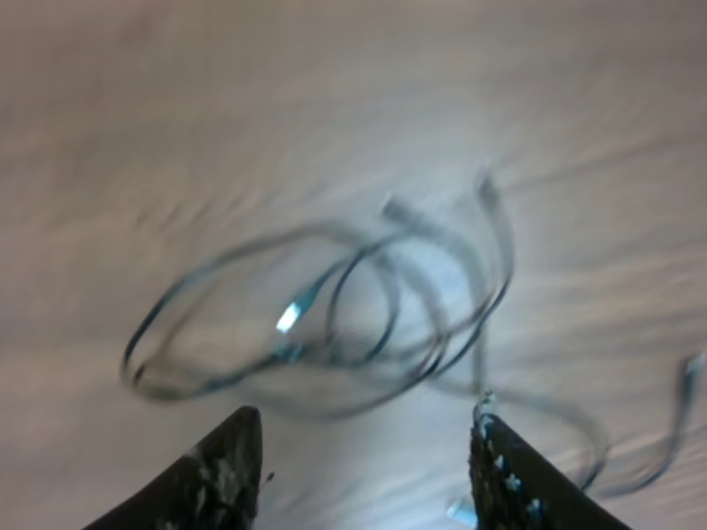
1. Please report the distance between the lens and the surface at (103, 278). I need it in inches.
18.4
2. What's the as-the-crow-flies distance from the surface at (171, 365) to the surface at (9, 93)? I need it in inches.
12.6
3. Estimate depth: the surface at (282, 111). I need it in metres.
0.480
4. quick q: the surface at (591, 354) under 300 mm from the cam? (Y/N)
N.
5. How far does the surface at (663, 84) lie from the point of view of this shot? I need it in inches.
18.6
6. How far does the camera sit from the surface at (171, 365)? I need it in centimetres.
45.7
